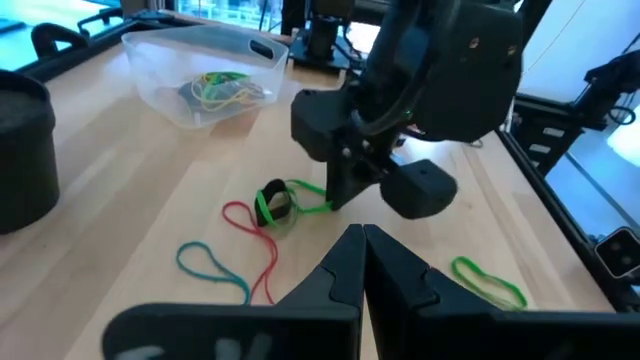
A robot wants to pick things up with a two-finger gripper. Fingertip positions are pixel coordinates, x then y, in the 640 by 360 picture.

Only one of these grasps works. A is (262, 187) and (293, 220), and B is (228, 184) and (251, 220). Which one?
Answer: A

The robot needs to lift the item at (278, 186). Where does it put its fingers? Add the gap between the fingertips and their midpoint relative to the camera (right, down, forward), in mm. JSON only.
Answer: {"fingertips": [[254, 194], [298, 214]], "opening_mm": 52, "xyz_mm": [-48, 22, 338]}

